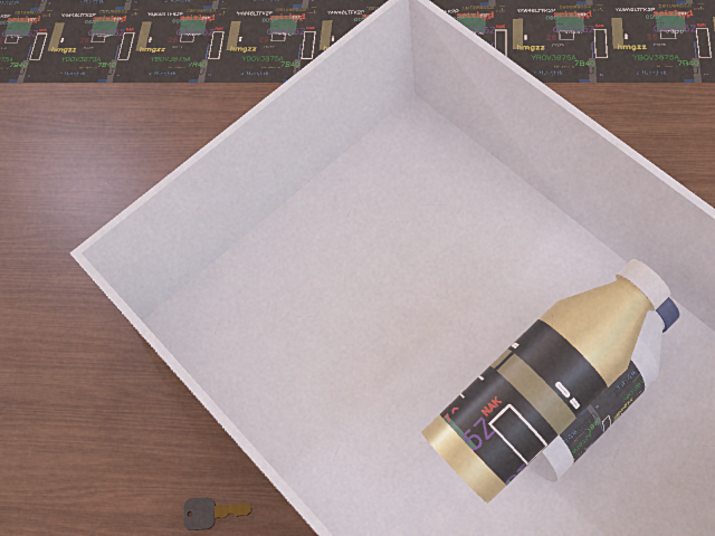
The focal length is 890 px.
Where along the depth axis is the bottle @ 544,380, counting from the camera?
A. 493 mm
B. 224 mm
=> A.
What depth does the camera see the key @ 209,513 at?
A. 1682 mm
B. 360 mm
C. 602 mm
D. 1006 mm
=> C.
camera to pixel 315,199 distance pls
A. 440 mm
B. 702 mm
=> B.
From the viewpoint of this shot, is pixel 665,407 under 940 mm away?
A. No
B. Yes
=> B.
